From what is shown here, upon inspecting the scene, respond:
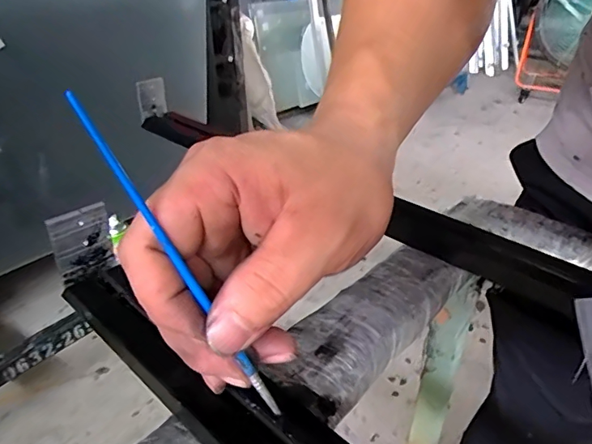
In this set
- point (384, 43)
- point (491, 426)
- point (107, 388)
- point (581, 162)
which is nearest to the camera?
point (384, 43)

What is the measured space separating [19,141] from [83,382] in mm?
897

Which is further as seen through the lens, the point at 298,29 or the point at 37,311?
the point at 298,29

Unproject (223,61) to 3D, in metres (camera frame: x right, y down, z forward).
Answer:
(-0.291, -0.645, 1.900)

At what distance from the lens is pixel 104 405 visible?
119.3cm

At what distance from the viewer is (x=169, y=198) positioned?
0.570ft

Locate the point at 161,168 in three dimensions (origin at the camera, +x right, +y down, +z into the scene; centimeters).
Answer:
(-61.0, -24.1, 213.7)

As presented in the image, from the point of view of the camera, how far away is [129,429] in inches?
43.71

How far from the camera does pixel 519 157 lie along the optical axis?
0.476 m

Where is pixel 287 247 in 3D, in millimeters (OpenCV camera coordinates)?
(-3, 10, 178)

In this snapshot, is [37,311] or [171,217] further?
[37,311]

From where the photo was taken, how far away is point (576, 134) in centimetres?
40.5

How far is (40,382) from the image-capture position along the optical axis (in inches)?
48.70

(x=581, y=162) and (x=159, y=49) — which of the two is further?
(x=159, y=49)

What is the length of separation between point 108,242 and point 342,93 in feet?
0.594

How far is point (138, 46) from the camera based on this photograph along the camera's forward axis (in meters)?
1.743

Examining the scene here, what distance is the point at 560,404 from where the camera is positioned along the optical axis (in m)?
0.470

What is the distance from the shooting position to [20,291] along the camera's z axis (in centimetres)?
147.1

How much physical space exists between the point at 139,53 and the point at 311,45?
1.188m

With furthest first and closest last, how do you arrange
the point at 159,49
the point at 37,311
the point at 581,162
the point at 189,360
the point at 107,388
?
the point at 159,49 > the point at 37,311 > the point at 107,388 > the point at 581,162 > the point at 189,360

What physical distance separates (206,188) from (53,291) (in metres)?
1.582

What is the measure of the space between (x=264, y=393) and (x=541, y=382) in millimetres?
395

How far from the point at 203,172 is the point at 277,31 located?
8.747 feet
